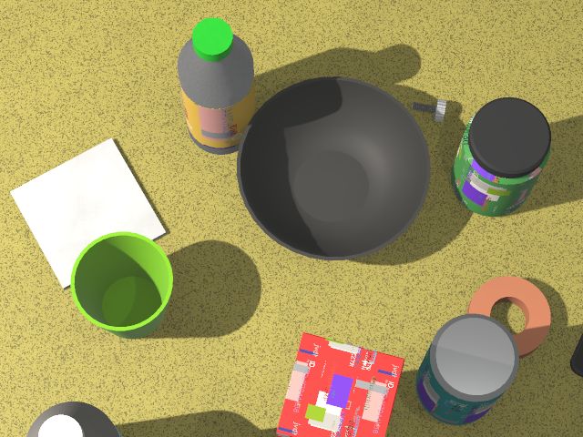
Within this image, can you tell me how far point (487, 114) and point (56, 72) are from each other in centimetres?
38.1

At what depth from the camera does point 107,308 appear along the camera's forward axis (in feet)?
3.95

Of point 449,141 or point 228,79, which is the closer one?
point 228,79

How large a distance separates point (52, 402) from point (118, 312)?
0.296ft

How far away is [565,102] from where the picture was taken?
49.71 inches

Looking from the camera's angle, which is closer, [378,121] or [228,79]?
[228,79]

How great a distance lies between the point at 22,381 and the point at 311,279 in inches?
9.88

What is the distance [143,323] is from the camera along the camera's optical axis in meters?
1.11

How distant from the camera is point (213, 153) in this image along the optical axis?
4.084 ft

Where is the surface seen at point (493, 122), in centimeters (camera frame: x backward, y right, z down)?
(-113.6, 15.7, -7.5)

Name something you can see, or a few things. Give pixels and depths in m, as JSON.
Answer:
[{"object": "bottle", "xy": [217, 86], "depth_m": 1.114}]

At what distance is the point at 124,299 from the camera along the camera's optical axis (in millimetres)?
1205

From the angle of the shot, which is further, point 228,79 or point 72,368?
point 72,368

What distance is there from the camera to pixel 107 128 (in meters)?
1.25

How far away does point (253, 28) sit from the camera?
4.199ft

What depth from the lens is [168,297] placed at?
3.680 feet

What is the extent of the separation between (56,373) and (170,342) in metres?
0.10

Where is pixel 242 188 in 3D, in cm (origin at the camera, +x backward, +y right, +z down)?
(-118.0, -3.9, -2.4)
